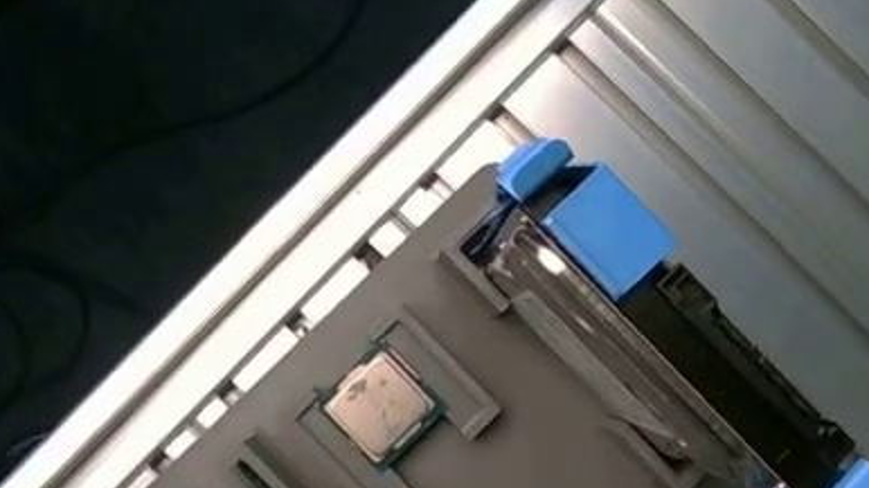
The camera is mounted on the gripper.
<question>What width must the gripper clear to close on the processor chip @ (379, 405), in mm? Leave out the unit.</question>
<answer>35</answer>
